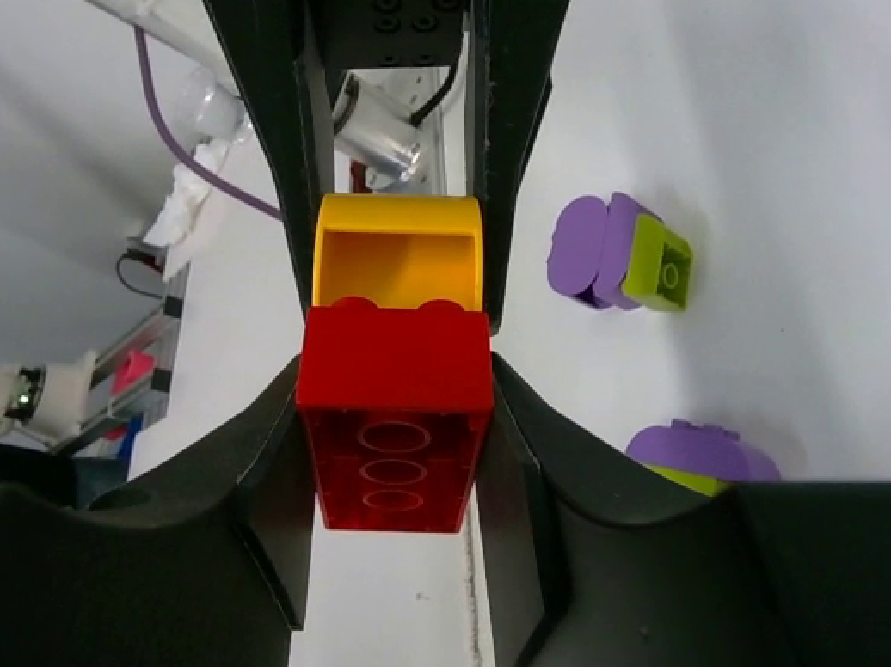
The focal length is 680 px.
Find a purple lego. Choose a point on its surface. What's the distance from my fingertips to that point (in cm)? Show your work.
Where the fingertips would meet: pixel (395, 369), depth ≈ 14.9 cm
Purple lego: pixel (707, 451), depth ≈ 30.3 cm
Ahead = object depth − fingertip depth = 30.3 − 14.9 = 15.4 cm
Right of the fingertips ≈ 13.8 cm
Down from the fingertips ≈ 5.9 cm
Distance = √(ahead² + right² + down²) = √(15.4² + 13.8² + 5.9²) = 21.5 cm
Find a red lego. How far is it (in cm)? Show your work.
Pixel: (393, 391)
Edges: (301, 411), (490, 419)
Apparent size = √((490 − 301)² + (419 − 411)²) = 189 px
Real size ≈ 3.0 cm
Distance from the camera = focal length × real size / apparent size = 680 × 3.0 / 189 = 10.8 cm
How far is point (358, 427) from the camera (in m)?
0.112
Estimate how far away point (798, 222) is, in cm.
33.6
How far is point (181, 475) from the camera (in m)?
0.082
